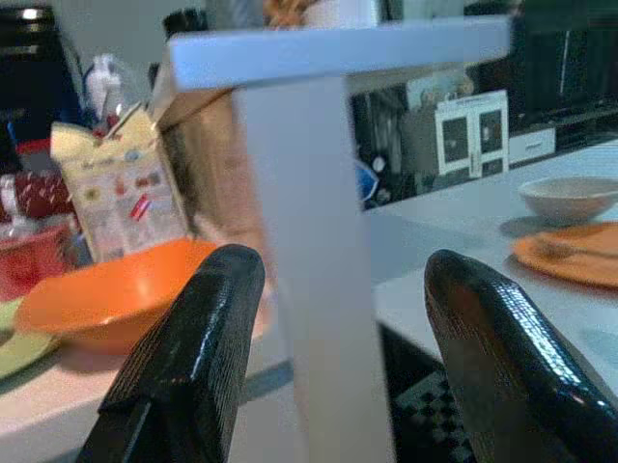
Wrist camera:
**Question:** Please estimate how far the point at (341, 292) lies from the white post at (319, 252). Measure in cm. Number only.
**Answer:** 4.8

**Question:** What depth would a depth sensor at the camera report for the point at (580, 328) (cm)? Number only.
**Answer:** 39.5

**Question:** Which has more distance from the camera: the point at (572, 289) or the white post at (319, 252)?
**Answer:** point at (572, 289)

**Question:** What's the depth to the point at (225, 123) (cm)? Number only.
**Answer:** 32.9

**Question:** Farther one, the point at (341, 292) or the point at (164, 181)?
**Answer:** point at (164, 181)

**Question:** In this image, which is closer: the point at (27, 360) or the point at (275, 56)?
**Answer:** point at (275, 56)

